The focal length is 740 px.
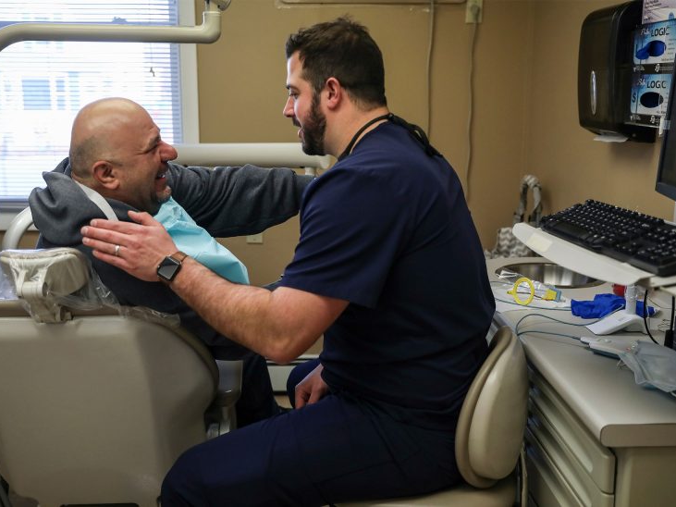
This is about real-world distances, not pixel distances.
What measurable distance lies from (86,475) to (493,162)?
2.27 m

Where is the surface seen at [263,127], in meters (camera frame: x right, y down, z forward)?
(-0.32, -0.53, 3.13)

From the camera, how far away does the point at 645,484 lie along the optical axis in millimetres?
1193

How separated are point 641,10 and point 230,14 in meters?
1.65

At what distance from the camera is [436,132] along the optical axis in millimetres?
3170

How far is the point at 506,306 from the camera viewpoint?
178 centimetres

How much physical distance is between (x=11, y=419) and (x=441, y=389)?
82cm

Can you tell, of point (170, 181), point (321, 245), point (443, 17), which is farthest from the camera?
point (443, 17)

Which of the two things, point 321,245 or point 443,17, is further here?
point 443,17

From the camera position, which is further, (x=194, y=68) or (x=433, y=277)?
(x=194, y=68)

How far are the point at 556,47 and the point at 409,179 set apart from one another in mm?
1782

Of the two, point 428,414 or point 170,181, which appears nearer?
point 428,414

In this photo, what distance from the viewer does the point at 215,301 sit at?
4.45 feet

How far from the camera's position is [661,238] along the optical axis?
1234mm

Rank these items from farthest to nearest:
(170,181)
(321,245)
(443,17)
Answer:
1. (443,17)
2. (170,181)
3. (321,245)

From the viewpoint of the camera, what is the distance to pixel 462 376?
55.4 inches

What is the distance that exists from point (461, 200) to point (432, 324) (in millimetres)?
252

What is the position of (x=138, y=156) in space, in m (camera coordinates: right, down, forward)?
(-0.43, -0.21, 1.59)

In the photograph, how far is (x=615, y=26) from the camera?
6.79ft

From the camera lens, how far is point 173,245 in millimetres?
1416

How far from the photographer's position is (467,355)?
1429mm

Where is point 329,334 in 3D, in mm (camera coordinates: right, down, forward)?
(-17, 161, 1476)

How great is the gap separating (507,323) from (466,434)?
41 centimetres
